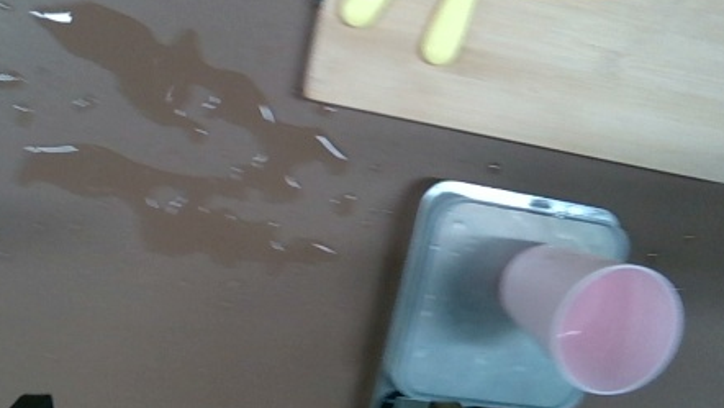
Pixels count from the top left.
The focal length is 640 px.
Q: is the pink cup near (606, 318) left or right of the scale near (457, 348) in this picture?
A: right
Q: Is the pink cup near (606, 318) too wide to be grasped by fingers that can open only to 3.1 cm? Reply YES or NO.
A: YES
